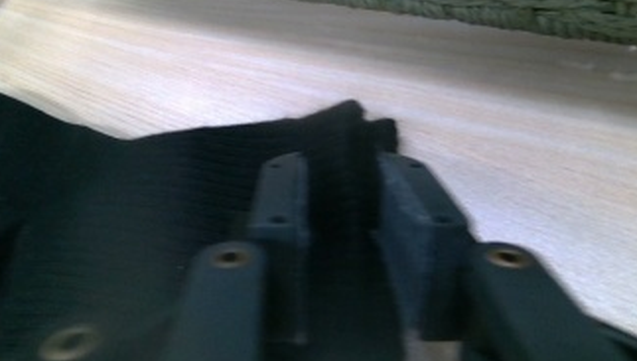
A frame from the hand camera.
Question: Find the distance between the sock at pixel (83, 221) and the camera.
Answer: About 13.1 cm.

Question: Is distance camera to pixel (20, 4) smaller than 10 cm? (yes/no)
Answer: no

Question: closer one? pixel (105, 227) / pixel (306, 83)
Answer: Pixel (105, 227) is closer.

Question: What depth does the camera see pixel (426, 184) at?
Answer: Estimated at 8.4 cm.

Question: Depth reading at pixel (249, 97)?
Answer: That's 15.3 cm.

